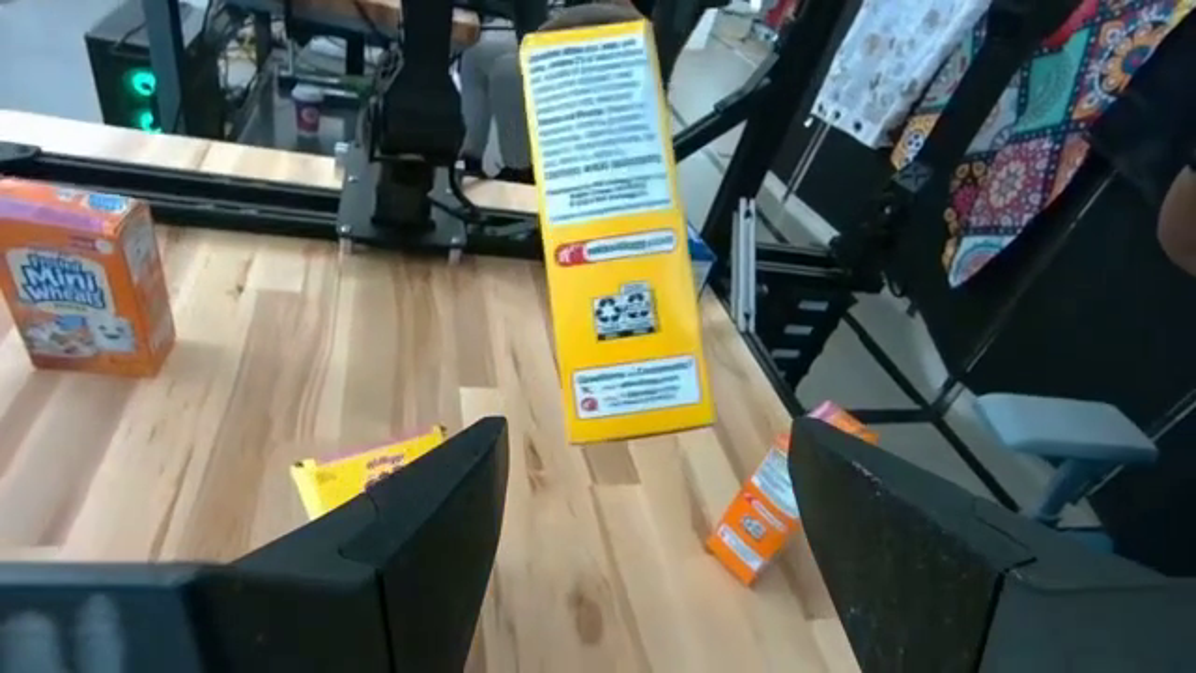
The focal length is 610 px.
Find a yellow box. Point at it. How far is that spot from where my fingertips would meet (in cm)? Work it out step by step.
Where the fingertips would meet: pixel (657, 447), depth ~ 11.0 cm
Yellow box: pixel (612, 217), depth ~ 17.2 cm
Ahead = object depth - fingertip depth = 17.2 - 11.0 = 6.2 cm
Right of the fingertips ~ -0.7 cm
Down from the fingertips ~ -5.4 cm
Distance = sqrt(ahead**2 + right**2 + down**2) = sqrt(6.2**2 + (-0.7)**2 + (-5.4)**2) = 8.3 cm
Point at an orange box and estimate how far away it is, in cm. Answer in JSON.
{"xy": [81, 277], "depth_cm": 36.7}
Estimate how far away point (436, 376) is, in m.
0.504
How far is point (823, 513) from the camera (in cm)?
9.3
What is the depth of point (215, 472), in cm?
38.6
